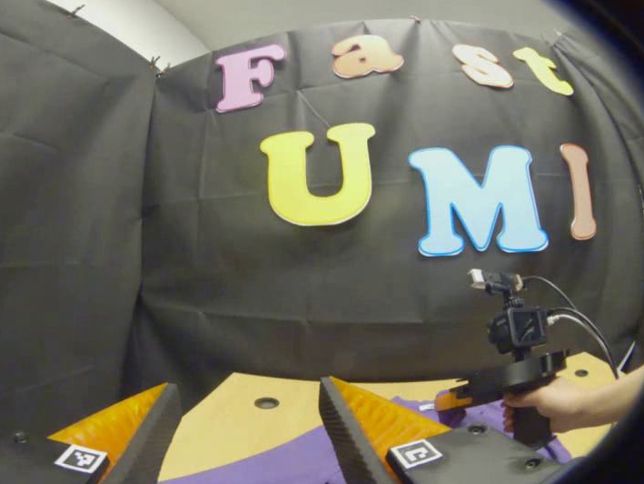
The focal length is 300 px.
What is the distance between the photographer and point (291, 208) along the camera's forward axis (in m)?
0.837

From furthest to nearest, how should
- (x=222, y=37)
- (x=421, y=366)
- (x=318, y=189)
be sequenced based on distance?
(x=222, y=37) → (x=318, y=189) → (x=421, y=366)

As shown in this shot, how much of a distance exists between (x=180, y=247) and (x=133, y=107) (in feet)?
2.470

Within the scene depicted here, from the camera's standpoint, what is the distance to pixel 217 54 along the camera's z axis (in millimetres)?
1068

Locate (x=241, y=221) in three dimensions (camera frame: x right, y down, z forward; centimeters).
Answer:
(-24.6, -7.3, 86.5)

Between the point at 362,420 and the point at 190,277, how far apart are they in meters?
0.890

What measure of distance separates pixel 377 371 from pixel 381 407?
700mm

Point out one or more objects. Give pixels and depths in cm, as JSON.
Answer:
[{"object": "black cloth wall", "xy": [29, 220], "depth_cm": 48.5}, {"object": "wooden table", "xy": [229, 424], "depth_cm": 46.2}]

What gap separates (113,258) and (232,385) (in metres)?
0.630

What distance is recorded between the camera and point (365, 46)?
919mm

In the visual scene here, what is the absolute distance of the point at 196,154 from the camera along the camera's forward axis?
95.5cm

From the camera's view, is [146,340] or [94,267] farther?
[146,340]

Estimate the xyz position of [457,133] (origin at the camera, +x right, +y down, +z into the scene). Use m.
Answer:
(0.434, -0.366, 0.766)

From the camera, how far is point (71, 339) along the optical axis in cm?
57.5

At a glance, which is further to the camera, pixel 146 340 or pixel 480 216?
pixel 146 340

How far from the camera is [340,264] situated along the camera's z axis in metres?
0.780

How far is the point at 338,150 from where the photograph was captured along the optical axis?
85.0cm

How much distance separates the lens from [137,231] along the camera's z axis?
931 millimetres
